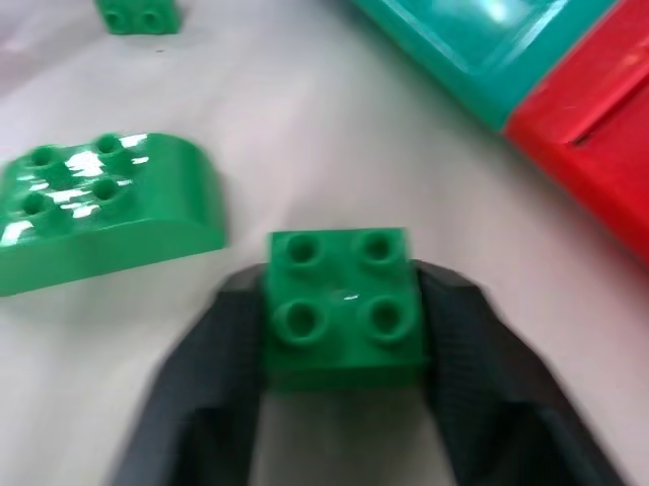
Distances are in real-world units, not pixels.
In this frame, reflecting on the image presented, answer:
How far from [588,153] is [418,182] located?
0.04 m

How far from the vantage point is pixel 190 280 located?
10.2 centimetres

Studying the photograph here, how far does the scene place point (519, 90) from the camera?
0.308 ft

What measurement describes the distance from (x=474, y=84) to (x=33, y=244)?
0.363ft

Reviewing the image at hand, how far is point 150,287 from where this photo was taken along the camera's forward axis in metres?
0.10

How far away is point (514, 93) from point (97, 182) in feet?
0.33

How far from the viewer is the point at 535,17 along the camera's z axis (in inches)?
3.66

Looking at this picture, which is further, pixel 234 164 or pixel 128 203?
pixel 234 164

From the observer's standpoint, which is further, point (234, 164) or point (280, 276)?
point (234, 164)

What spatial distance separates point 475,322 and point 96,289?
0.09 m

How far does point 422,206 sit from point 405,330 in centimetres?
4.4

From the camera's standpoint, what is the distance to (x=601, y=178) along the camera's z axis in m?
0.09

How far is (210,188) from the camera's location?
0.11m

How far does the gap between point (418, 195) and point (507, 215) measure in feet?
0.08

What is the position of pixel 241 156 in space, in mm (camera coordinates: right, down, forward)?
(-23, -26, 120)

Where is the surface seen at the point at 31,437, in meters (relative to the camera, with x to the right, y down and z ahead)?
(-0.060, 0.041, 0.083)

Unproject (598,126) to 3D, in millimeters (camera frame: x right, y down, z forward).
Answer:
(61, -25, 86)

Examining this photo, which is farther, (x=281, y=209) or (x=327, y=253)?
(x=281, y=209)

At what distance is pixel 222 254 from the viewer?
4.13 inches

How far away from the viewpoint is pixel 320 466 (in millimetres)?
79

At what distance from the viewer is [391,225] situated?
0.10m
